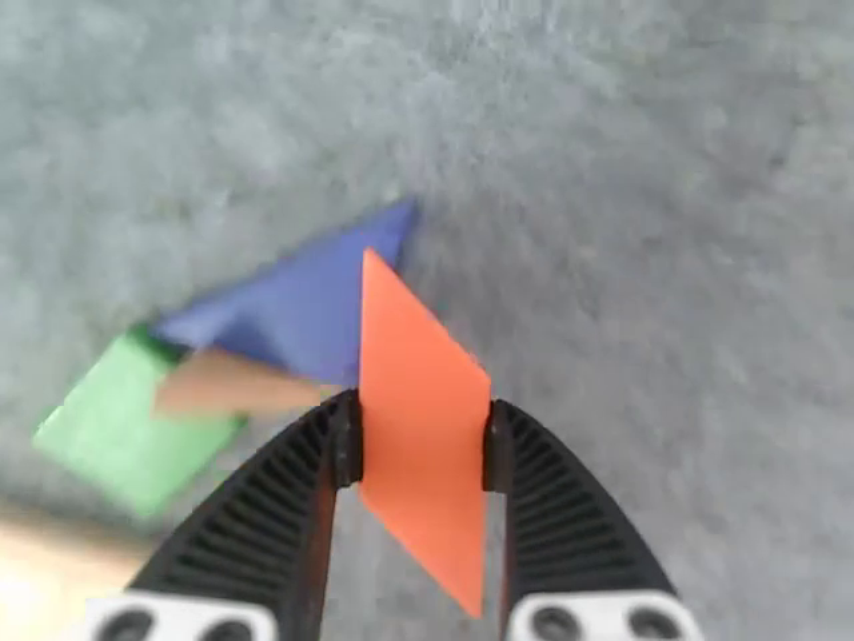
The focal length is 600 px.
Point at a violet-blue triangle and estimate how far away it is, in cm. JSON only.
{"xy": [300, 314], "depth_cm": 15.0}
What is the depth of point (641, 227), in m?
0.158
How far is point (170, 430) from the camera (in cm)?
15.0
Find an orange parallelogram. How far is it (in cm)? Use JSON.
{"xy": [420, 442], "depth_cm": 12.2}
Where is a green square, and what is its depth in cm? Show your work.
Pixel: (127, 421)
Opposite edges: (82, 380), (193, 477)
Apparent size = √((193 - 82)² + (477 - 380)²) = 147 px
True size ≈ 3.6 cm
Depth = focal length × true size / apparent size = 600 × 3.6 / 147 = 14.7 cm
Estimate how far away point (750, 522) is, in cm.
18.2
